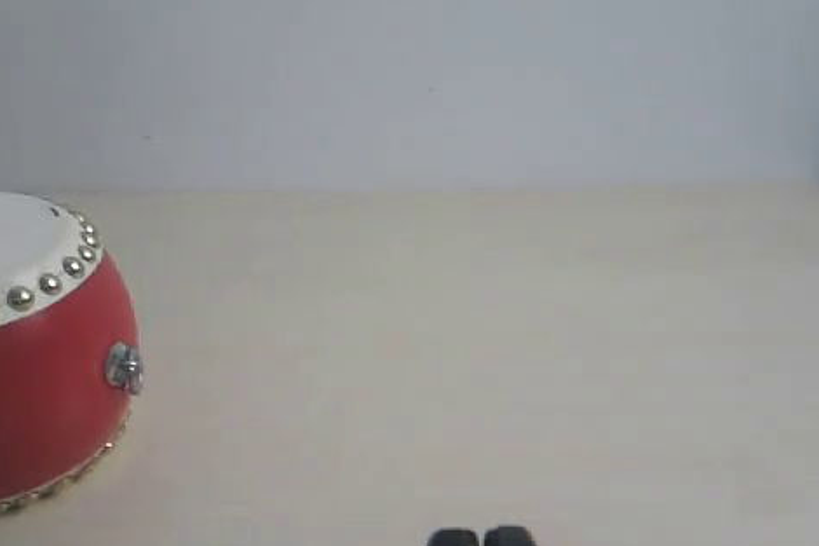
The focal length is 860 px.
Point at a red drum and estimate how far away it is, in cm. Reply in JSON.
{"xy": [9, 361], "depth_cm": 32.5}
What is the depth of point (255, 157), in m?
0.63
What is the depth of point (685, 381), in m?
0.47
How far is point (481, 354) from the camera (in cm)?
48.6
